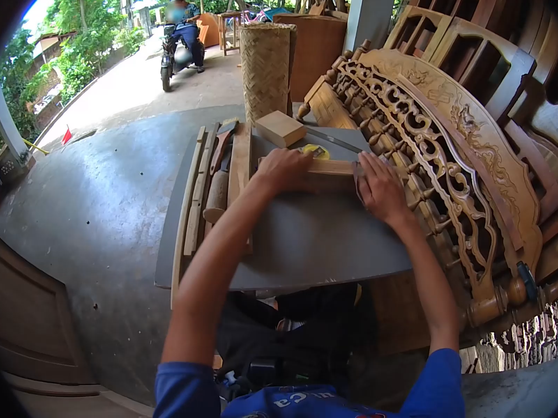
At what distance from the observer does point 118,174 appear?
111.2cm

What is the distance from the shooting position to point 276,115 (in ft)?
1.610

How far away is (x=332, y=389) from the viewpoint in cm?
26.7

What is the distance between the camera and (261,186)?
297mm

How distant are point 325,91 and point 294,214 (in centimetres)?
103.4

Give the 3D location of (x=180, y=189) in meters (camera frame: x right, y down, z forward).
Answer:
(-0.200, -0.040, 0.403)

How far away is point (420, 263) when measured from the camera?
0.917 ft

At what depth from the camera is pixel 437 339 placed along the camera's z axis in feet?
0.680

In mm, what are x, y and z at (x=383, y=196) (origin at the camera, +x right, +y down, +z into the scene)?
(176, -23, 330)

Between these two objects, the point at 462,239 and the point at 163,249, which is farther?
the point at 462,239

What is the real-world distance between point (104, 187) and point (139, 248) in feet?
2.006

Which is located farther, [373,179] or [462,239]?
[462,239]

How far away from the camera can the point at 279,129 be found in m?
0.463

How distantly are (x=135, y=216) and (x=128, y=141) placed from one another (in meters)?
0.820

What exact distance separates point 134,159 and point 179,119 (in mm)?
501

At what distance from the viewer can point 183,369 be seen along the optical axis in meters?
0.142

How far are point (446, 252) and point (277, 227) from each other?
511mm

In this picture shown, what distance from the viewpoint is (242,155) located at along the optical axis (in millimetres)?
410

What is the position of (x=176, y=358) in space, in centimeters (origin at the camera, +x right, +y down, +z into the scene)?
(-10.2, 14.3, 15.2)

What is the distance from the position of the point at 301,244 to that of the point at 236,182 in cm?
15.6
